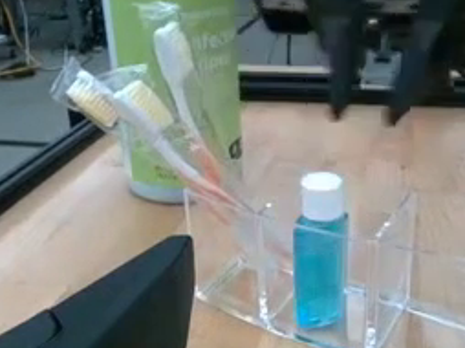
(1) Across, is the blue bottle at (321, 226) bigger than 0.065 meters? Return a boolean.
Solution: False
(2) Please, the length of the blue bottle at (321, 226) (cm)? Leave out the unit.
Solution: 9.5
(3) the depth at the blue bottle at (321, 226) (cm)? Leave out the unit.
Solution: 34.4
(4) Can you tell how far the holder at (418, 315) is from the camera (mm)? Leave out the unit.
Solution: 375
